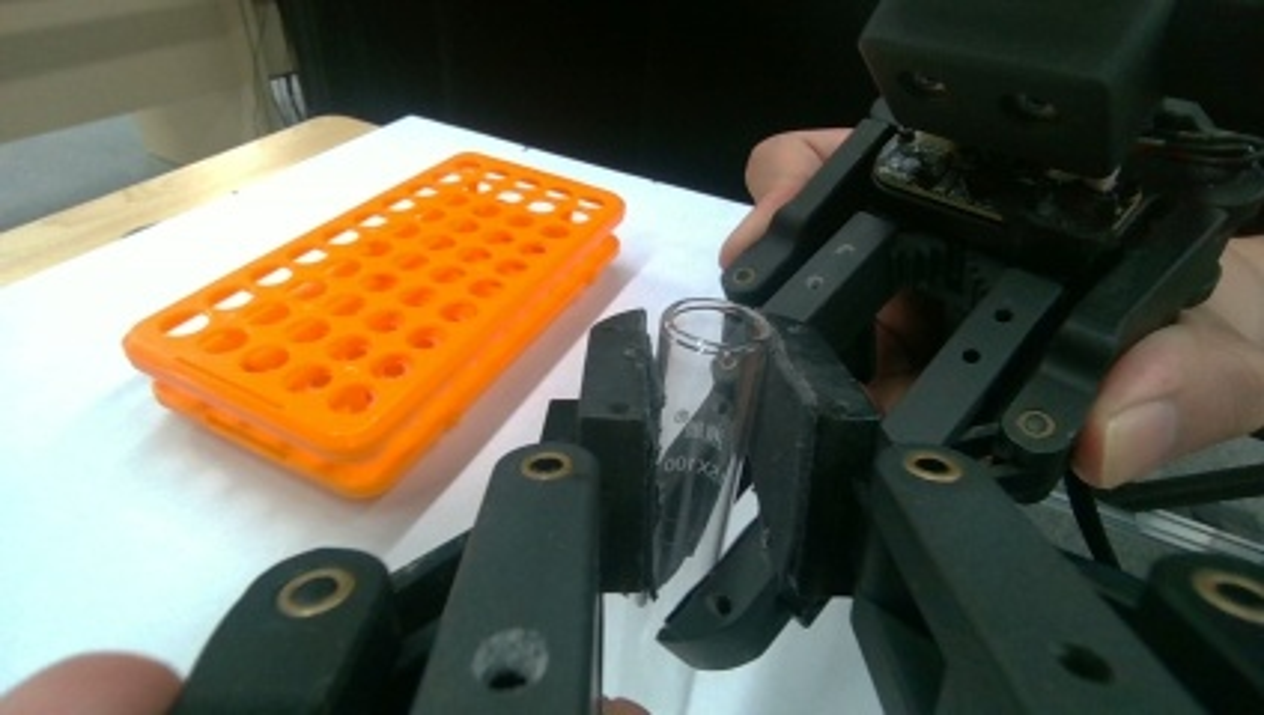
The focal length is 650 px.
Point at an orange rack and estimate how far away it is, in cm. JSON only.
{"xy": [332, 353], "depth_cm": 26.8}
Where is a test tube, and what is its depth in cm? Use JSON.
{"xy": [722, 379], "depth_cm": 8.8}
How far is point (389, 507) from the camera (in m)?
0.27
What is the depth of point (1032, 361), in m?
0.11
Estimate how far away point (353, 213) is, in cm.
35.3
